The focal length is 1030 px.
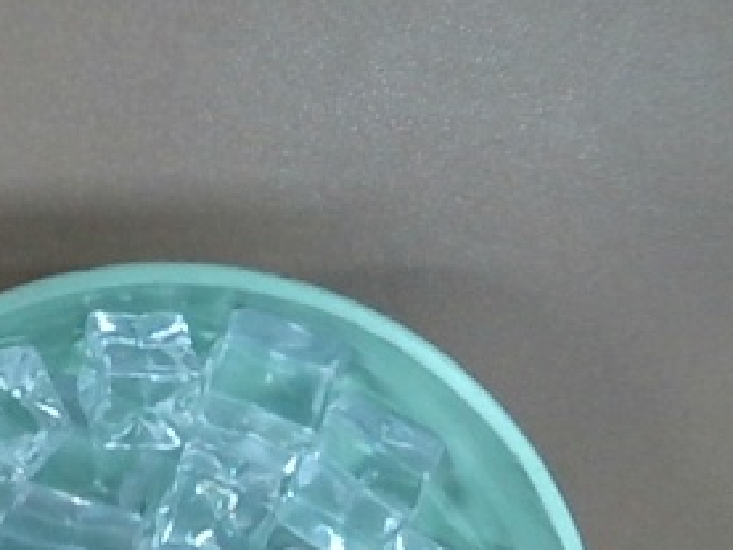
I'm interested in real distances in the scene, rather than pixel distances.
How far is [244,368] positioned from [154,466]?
0.022 m

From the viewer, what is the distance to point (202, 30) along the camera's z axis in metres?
0.194

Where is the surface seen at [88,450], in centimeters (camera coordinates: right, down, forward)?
(-4.6, 2.9, 16.7)

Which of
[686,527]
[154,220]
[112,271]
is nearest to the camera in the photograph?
[112,271]

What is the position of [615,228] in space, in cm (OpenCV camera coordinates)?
(4.8, -0.9, 20.9)

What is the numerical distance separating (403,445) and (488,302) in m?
0.046

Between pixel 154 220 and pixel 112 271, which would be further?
pixel 154 220

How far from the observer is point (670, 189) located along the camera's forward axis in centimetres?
21.0

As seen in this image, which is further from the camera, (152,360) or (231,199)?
(231,199)

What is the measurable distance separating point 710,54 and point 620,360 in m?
0.063

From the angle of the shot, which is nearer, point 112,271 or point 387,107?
point 112,271

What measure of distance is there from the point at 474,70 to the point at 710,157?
0.165 ft

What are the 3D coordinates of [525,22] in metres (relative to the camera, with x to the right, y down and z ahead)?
(0.030, -0.049, 0.203)

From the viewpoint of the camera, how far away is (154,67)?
193mm

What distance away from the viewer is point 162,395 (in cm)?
16.9

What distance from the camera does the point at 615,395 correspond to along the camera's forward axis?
0.213m

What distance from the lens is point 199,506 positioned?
17.1cm

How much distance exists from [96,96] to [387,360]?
0.079m

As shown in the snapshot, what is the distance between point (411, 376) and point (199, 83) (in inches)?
2.89

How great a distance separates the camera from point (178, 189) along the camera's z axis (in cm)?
19.6

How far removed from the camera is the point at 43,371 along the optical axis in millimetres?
163

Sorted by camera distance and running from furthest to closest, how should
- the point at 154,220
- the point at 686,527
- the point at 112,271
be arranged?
the point at 686,527
the point at 154,220
the point at 112,271

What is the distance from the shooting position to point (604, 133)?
0.207 meters
